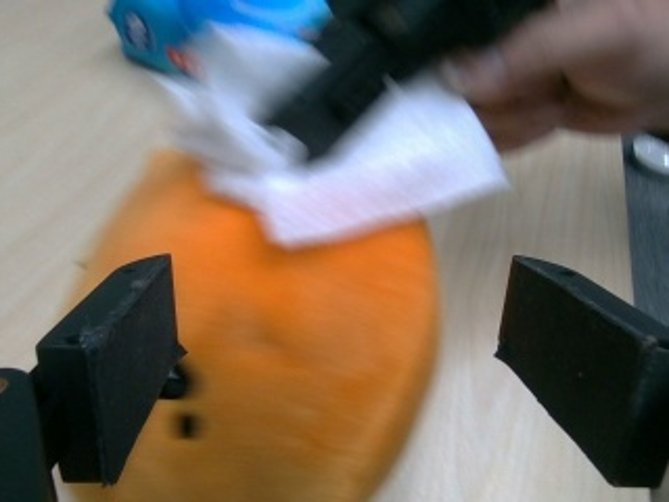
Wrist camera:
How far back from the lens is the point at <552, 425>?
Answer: 20.6 cm.
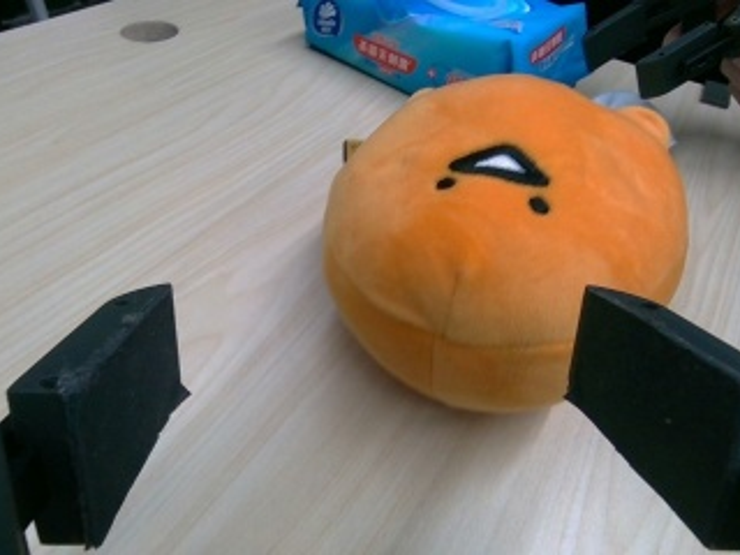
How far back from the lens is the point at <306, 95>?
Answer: 37.2 cm.
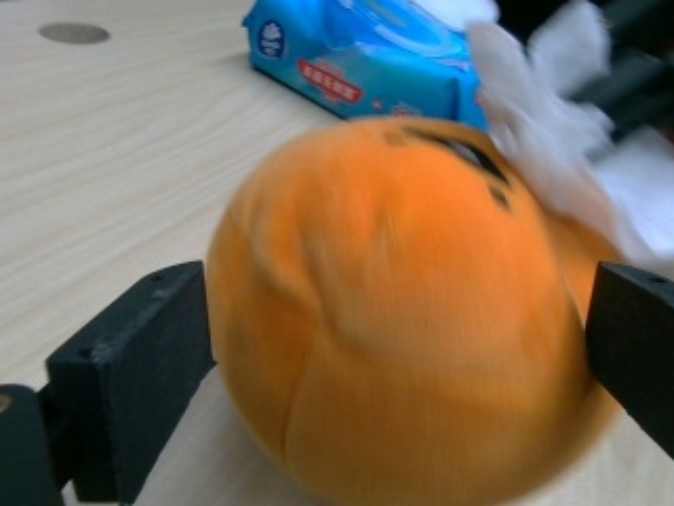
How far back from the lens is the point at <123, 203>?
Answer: 23.2 cm.
